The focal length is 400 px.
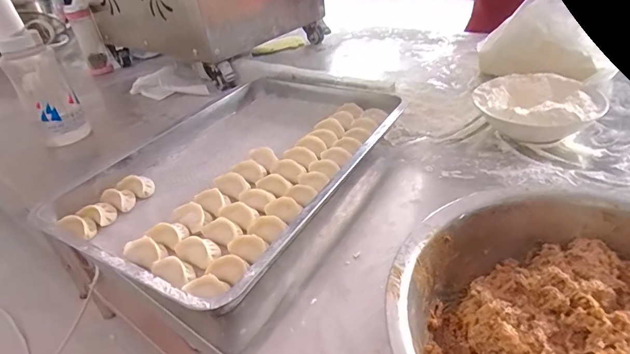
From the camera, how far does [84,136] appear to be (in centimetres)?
79.7

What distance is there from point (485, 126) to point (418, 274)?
39.3 centimetres

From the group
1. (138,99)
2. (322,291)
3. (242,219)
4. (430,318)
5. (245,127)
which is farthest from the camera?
(138,99)

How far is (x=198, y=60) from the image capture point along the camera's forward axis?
918 millimetres

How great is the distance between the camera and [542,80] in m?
0.630

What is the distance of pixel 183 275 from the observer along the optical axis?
430 mm

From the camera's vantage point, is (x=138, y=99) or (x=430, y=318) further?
(x=138, y=99)

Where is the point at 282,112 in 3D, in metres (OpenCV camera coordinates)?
(-0.063, -0.124, 0.775)

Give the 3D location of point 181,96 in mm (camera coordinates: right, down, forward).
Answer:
(-299, -181, 909)

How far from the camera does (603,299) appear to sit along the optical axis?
30.4 centimetres

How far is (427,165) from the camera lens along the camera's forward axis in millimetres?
574

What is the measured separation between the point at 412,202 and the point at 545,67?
41.2 centimetres

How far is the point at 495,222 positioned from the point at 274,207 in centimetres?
25.5

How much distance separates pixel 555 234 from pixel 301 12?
81.2 cm

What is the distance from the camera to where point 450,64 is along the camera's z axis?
87.4 cm

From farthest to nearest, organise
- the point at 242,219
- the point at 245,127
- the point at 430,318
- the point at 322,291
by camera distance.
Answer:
the point at 245,127
the point at 242,219
the point at 322,291
the point at 430,318

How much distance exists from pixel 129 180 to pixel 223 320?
289 millimetres

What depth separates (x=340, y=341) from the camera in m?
0.367

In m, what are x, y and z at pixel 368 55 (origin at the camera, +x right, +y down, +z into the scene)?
(0.127, -0.291, 0.966)

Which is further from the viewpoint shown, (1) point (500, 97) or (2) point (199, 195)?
(1) point (500, 97)

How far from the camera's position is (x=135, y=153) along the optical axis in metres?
0.635

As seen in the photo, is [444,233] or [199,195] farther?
[199,195]

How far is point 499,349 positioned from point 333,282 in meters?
0.181
